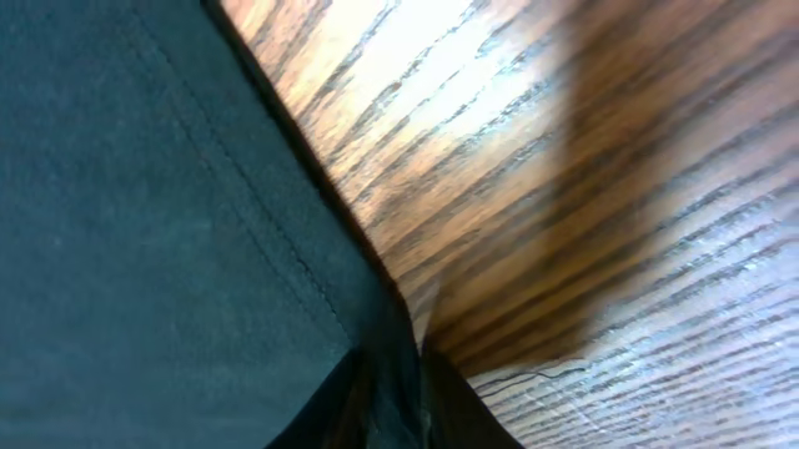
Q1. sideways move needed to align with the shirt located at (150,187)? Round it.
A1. 5 centimetres to the left, approximately.

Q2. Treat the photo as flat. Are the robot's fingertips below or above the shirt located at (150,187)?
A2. In the photo, the robot's fingertips are below the shirt located at (150,187).

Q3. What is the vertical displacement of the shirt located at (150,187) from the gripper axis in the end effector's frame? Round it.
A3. About 4 centimetres up.

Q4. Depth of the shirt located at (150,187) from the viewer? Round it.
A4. About 9 centimetres from the camera.

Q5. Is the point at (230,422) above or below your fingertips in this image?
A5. In the image, the point at (230,422) is below the fingertips.

